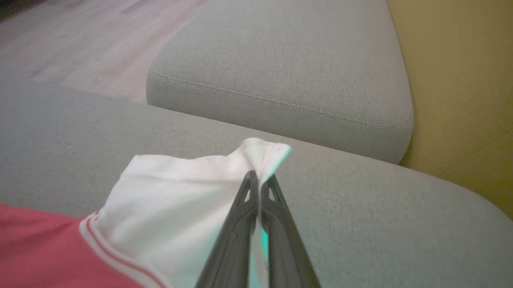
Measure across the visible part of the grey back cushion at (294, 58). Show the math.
Real size ≈ 50.8 cm
Edge pixels: (181, 32), (408, 86)
Apparent size = √((408 − 181)² + (86 − 32)²) = 233 px
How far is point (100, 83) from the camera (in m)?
0.941
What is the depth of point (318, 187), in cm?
22.0
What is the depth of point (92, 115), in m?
0.279
